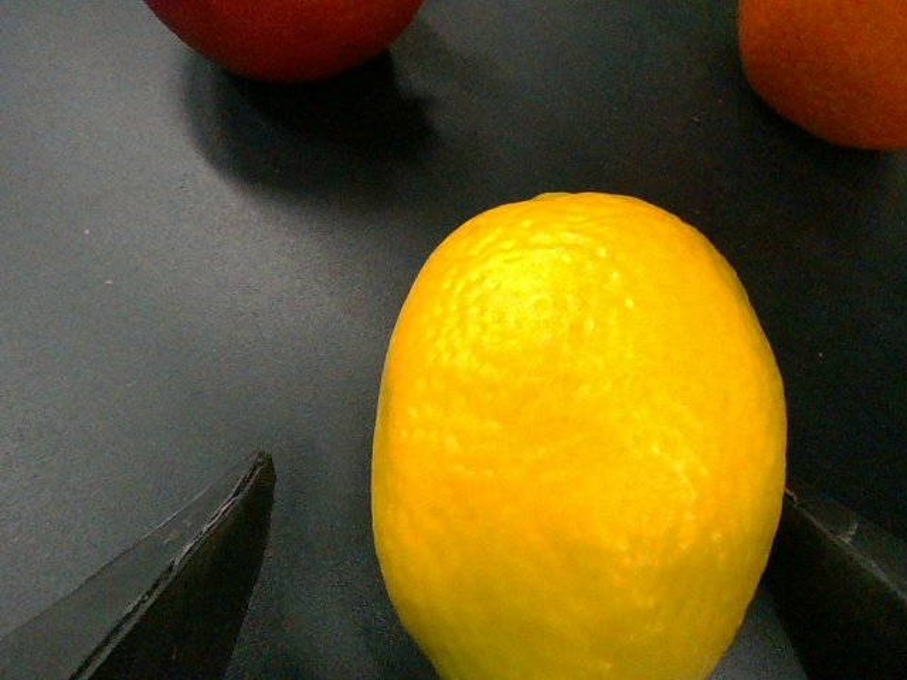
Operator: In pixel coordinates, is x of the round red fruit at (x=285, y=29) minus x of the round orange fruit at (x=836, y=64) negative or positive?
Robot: Negative.
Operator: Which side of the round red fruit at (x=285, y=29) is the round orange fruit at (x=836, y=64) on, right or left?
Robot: Right.
